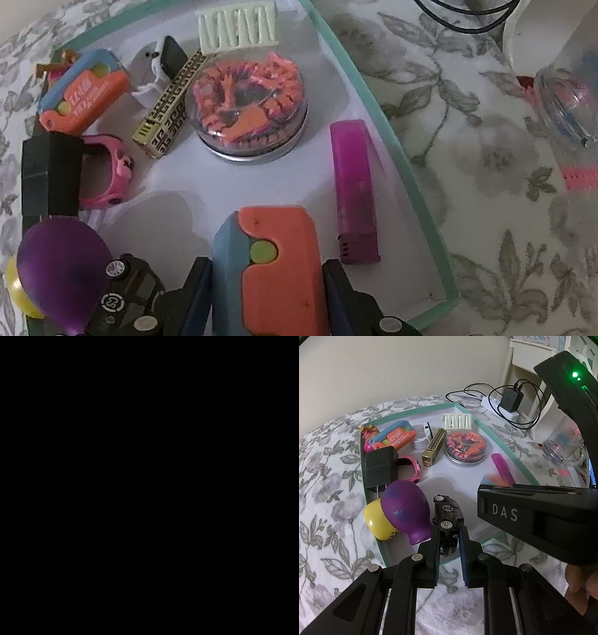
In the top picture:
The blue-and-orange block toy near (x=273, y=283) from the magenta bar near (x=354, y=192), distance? 0.074 m.
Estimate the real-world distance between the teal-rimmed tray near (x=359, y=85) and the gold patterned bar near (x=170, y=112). 0.115 m.
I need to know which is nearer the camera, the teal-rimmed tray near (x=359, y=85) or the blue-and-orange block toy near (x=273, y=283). The blue-and-orange block toy.
